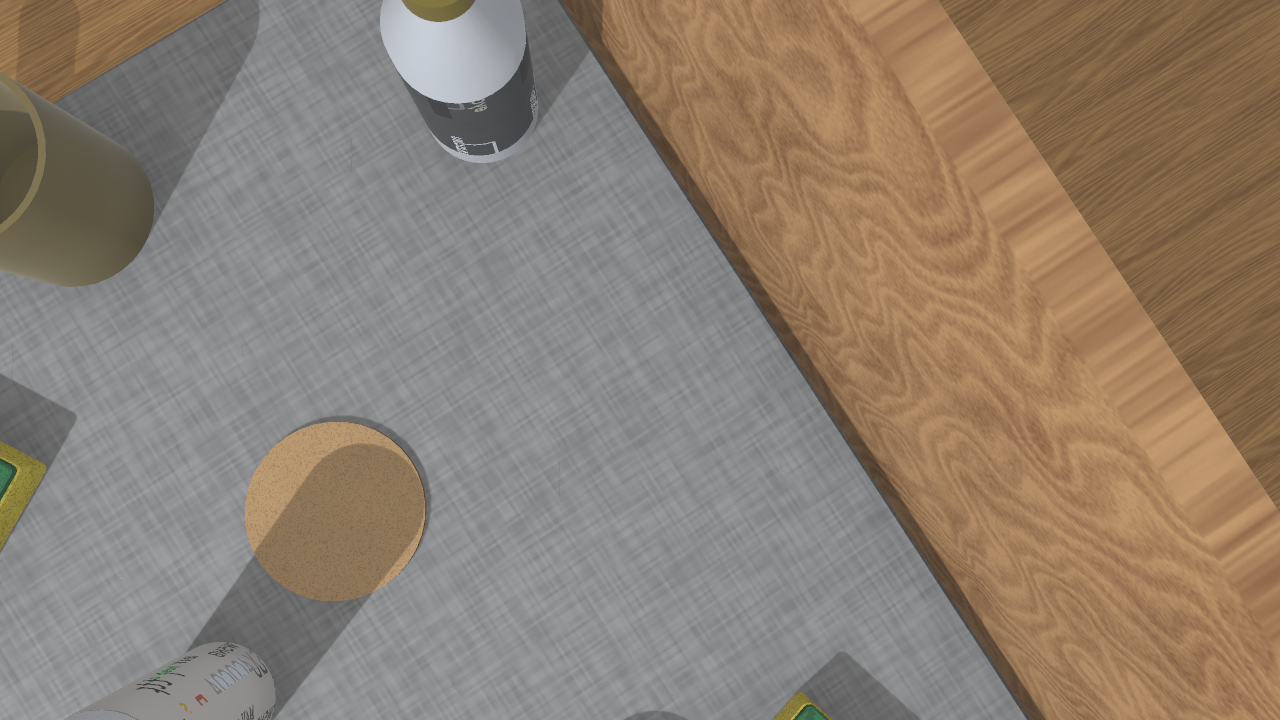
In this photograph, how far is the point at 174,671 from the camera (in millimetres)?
447

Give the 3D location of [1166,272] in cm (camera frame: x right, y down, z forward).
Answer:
(62.3, -10.3, 125.7)

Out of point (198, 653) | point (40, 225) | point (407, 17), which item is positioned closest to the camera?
point (407, 17)

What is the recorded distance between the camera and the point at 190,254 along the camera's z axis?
20.72 inches

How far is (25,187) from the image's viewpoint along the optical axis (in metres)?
0.521

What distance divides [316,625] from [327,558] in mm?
33

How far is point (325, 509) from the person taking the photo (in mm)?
517

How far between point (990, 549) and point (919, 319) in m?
0.138

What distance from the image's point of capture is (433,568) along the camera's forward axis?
20.52 inches

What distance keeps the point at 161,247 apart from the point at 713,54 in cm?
30.0

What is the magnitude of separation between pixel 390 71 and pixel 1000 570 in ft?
1.230

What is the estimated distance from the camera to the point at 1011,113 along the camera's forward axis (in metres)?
0.271

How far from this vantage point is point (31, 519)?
514mm

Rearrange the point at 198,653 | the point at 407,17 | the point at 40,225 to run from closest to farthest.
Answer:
the point at 407,17 < the point at 40,225 < the point at 198,653

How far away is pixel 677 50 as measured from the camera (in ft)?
1.434

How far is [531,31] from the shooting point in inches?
21.31

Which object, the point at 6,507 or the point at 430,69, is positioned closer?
the point at 430,69

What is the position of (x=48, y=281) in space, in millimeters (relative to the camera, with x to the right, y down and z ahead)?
(-280, -37, 504)

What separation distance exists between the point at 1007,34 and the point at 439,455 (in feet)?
3.331

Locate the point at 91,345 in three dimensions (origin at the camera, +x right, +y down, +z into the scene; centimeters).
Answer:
(-26.9, -0.7, 52.1)

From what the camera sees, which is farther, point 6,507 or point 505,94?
point 6,507

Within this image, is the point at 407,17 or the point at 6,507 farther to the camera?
the point at 6,507

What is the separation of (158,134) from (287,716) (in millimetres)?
293
